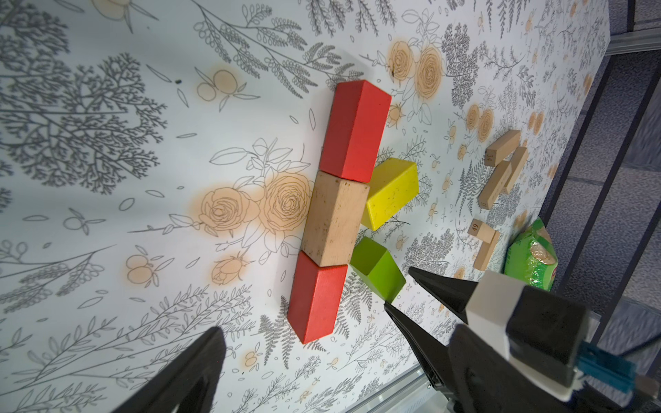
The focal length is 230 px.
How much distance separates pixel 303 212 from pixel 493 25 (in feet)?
0.94

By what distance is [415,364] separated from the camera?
401 millimetres

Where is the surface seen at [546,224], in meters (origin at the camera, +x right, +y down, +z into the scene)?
(0.618, 0.053, 0.675)

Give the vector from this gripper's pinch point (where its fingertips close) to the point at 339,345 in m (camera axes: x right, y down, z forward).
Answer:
(0.006, 0.092, 0.157)

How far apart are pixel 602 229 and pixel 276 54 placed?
2.831 feet

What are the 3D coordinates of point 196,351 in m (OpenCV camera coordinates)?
(-0.049, 0.048, 0.082)

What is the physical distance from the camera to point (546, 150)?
0.51 metres

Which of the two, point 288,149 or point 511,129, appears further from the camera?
point 511,129

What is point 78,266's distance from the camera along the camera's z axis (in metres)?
0.11

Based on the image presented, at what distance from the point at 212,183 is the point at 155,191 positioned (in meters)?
0.03

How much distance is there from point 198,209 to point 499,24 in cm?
35.0

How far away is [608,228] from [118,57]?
36.60 inches

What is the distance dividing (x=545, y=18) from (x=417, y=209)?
12.68 inches

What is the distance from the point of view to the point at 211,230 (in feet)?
0.46

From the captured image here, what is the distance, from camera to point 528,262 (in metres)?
0.49

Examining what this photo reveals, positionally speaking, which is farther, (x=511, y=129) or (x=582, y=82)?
(x=582, y=82)

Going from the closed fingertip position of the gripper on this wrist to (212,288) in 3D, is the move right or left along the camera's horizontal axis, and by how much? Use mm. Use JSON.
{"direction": "left", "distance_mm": 79}

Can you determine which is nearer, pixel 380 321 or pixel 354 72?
pixel 354 72

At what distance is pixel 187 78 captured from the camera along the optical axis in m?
0.11

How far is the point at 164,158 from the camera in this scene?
11.7 centimetres

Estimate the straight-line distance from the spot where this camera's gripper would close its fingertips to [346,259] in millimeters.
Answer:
83

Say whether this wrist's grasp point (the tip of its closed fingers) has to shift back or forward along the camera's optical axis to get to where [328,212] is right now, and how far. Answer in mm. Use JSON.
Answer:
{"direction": "forward", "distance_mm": 63}

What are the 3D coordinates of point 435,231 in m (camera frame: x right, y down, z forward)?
(0.136, 0.032, 0.309)

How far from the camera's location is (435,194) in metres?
0.28

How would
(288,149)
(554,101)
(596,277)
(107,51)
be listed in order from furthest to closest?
(596,277) > (554,101) > (288,149) > (107,51)

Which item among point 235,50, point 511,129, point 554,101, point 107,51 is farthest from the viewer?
point 554,101

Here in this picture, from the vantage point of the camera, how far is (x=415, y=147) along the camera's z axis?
23.4cm
